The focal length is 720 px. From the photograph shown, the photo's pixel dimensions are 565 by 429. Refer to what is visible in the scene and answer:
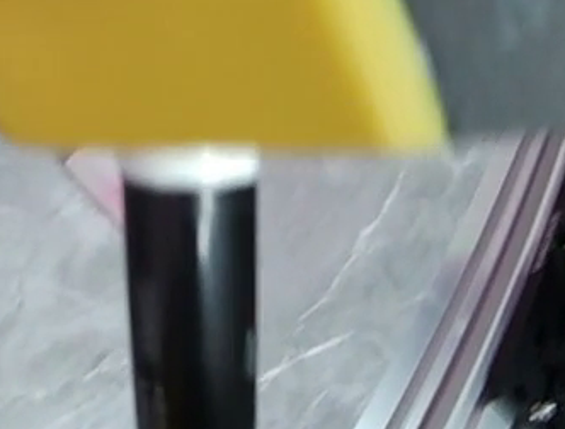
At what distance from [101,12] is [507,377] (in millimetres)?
323

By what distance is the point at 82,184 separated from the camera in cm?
24.6

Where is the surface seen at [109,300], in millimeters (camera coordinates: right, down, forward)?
(-60, 30, 243)

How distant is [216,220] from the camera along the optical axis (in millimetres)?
65

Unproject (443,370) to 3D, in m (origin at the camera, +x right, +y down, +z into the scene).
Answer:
(0.075, 0.072, 0.320)

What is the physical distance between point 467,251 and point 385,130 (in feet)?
1.030

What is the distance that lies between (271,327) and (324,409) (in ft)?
0.134

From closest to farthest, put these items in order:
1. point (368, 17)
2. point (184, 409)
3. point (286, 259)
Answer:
1. point (368, 17)
2. point (184, 409)
3. point (286, 259)

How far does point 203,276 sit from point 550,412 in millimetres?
324

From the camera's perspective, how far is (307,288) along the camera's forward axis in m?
0.289

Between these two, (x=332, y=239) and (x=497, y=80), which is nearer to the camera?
(x=497, y=80)

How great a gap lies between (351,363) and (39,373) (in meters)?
0.129

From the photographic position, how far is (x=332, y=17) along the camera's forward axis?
42 mm

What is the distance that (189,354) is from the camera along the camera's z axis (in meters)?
0.071

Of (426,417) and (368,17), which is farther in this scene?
(426,417)

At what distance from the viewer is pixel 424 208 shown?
0.336m

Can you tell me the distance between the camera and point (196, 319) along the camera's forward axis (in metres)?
0.070

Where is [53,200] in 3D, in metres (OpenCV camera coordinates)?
(-0.079, -0.005, 0.239)

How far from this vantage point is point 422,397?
1.018 feet

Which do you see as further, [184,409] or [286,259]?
[286,259]

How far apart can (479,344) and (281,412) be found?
0.388ft

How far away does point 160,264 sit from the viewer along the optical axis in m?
0.067

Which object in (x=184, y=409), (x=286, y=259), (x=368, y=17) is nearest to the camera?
(x=368, y=17)
